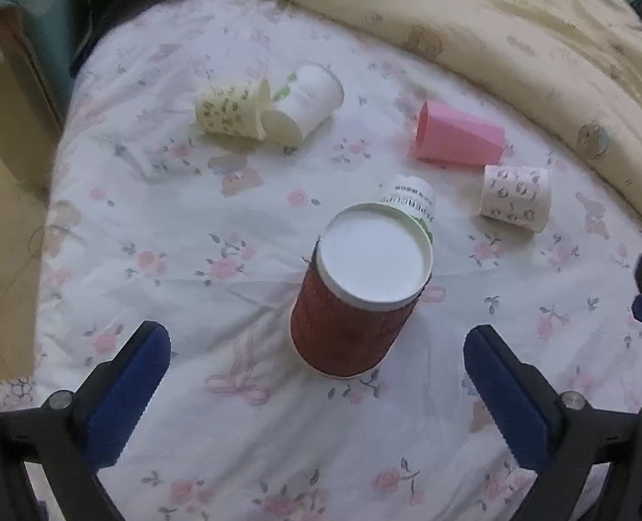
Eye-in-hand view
From where this photo was taken, how far away is pixel (452, 70)? Use centimetres. Use a full sentence.
Along the camera's viewing axis, pixel (452, 70) is 44.2 cm out.
How much more depth does pixel (521, 284) have than pixel (191, 403)? Use centimetres. Use a full sentence.
With pixel (191, 403) set to zero depth, pixel (521, 284) sits at 6.9 cm.
Between pixel (88, 211) and pixel (149, 71), how much farther out is the latter? Use centimetres. Use a full sentence.
Behind pixel (88, 211), at a greater camera distance, sits pixel (149, 71), by 10.5 cm.
camera to pixel (300, 30) distance pls
Use centimetres. Use a full sentence.
From where the picture was taken, pixel (300, 30) is about 48.4 cm away.
Pixel (435, 170) — depth? Use centimetres. Use a full sentence.
In this image, the depth of pixel (435, 170) is roughly 36.5 cm.
